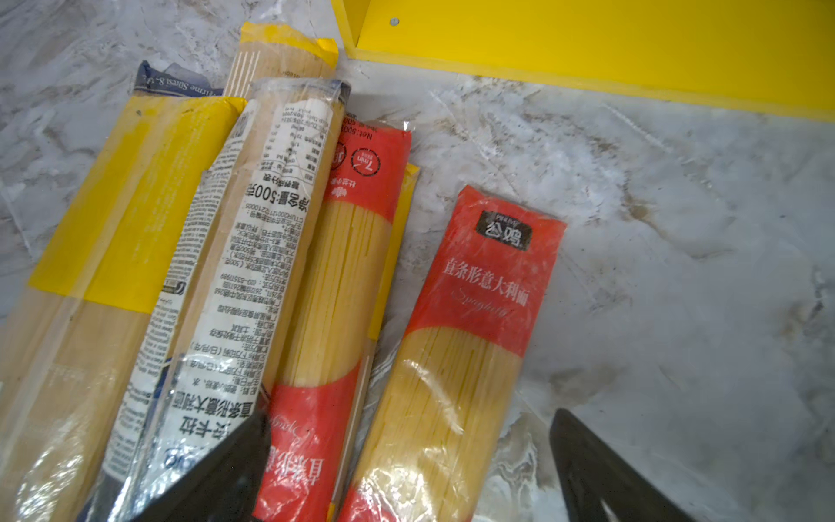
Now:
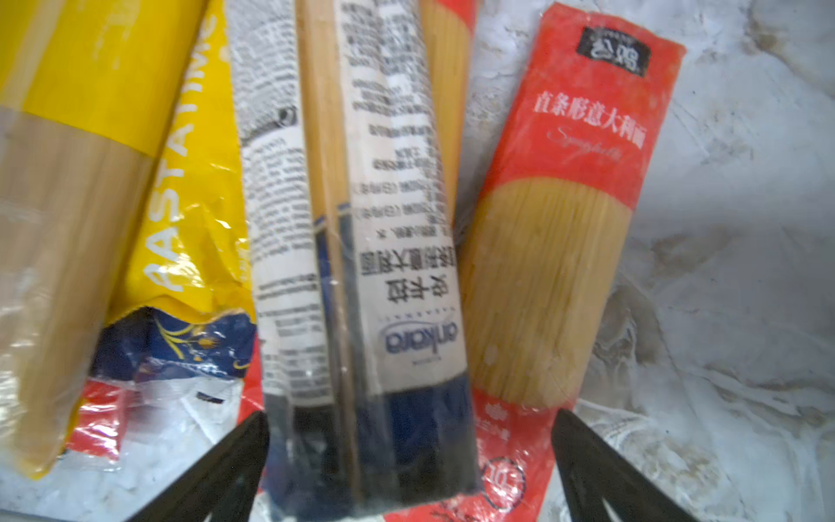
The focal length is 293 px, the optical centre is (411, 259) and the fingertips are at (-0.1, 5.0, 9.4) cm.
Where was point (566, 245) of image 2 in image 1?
[462, 385]
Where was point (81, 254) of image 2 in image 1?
[106, 399]
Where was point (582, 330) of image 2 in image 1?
[474, 461]
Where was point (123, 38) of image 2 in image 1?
[153, 241]
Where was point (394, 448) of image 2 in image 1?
out of view
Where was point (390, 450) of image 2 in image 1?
out of view
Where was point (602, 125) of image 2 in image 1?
[491, 288]
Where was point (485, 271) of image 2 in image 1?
[400, 402]
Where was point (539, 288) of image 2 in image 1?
[440, 421]
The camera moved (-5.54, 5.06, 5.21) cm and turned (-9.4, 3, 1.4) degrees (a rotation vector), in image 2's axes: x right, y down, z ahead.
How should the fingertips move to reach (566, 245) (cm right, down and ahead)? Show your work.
Match in image 1: (462, 385)
Lens distortion: small
With the camera's turn undone = (462, 385) rotated by (9.4, -3, -1.4) degrees = (446, 330)
Shift in x = 446 - 566 = -120 px
Pixels from centre = 446 - 411 = 35 px
Depth = (focal length * move right - pixels from centre * move ahead) / shift = (293 * (-5.54) - 35 * 5.21) / (-120) = (-1623.22 - 182.35) / (-120) = -1805.57 / (-120) = 15.0 cm
Right of the camera = (x - centre x) * depth / focal length = (566 - 411) * 15.0 / 293 = 7.9 cm
Down from the camera = (y - centre y) * depth / focal length = (245 - 259) * 15.0 / 293 = -0.7 cm
Offset = (right, down, depth) - fingertips = (7.9, -0.7, 15.0) - (-0.1, 5.0, 9.4) = (8.0, -5.7, 5.6) cm
If I closed now, would that point be between the fingertips? no
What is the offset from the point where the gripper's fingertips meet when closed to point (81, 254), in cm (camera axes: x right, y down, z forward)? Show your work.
Match in image 1: (106, 399)
Lens distortion: small, but non-square pixels can throw off triangulation
Estimated depth: about 11.9 cm
Right of the camera = (x - centre x) * depth / focal length = (81 - 411) * 11.9 / 293 = -13.4 cm
Down from the camera = (y - centre y) * depth / focal length = (254 - 259) * 11.9 / 293 = -0.2 cm
Offset = (right, down, depth) - fingertips = (-13.4, -0.2, 11.9) - (-0.1, 5.0, 9.4) = (-13.3, -5.2, 2.5) cm
If I closed now, would that point be between the fingertips? no
